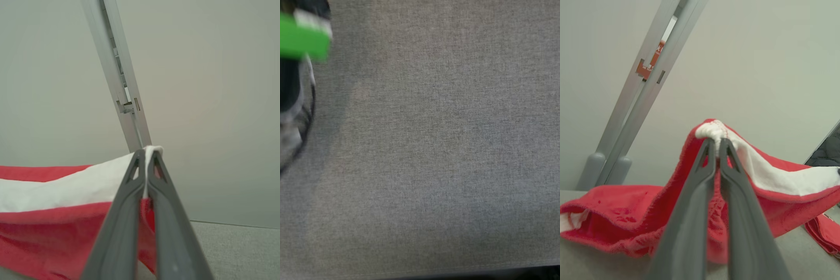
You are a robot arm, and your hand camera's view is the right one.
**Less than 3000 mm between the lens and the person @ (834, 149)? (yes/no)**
yes

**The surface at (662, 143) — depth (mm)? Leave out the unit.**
571

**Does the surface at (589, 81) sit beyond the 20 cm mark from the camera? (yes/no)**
yes

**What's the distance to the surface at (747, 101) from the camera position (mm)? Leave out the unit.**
616

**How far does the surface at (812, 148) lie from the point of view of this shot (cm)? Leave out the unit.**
100.2

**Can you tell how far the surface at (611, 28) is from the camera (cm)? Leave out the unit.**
36.3

